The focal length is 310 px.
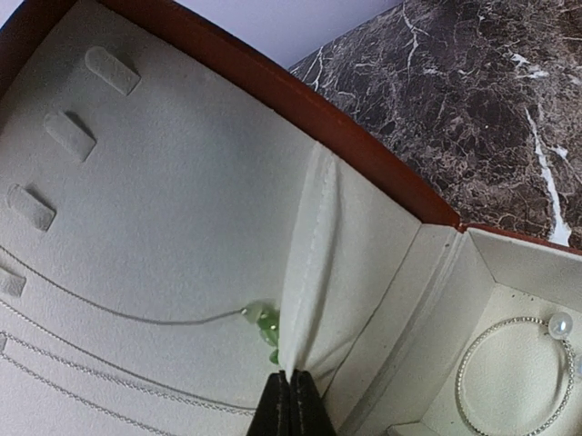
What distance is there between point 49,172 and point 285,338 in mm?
92

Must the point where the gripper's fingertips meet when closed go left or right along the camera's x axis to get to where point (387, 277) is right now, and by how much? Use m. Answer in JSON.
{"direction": "right", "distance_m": 0.037}

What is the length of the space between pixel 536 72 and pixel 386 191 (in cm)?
19.0

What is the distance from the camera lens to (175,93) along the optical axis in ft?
0.281

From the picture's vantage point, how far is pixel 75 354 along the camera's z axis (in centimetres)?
8.3

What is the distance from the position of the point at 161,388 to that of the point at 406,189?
0.109 metres

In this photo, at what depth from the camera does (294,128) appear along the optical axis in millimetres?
100

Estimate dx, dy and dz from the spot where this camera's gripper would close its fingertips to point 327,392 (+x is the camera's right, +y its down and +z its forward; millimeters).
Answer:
(14, 10, 10)

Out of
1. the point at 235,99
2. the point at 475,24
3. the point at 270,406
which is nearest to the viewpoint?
the point at 270,406

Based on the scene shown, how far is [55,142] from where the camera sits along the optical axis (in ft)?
0.242

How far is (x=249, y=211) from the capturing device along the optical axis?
9.8 centimetres

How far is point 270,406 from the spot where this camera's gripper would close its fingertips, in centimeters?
2.5

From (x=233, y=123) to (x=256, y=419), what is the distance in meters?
0.083

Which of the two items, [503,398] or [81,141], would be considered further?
[503,398]

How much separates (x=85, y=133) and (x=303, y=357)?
0.100 metres

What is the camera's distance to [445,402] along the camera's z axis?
4.74 inches

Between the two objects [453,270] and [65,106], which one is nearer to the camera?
[65,106]

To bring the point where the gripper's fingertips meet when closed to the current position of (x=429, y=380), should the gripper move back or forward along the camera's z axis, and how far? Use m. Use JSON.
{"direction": "forward", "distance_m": 0.025}

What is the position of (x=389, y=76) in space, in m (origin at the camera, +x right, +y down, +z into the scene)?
(0.114, -0.153, 0.298)

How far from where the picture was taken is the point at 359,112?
0.305m

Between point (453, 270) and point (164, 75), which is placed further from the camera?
point (453, 270)

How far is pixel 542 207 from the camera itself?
0.128m

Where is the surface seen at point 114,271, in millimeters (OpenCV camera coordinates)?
(-51, 16, 84)

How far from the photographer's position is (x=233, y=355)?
98mm

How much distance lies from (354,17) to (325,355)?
22.91 inches

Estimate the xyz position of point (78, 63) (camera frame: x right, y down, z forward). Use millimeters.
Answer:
(-61, -46, 71)

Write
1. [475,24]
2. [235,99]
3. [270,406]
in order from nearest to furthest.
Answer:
[270,406]
[235,99]
[475,24]
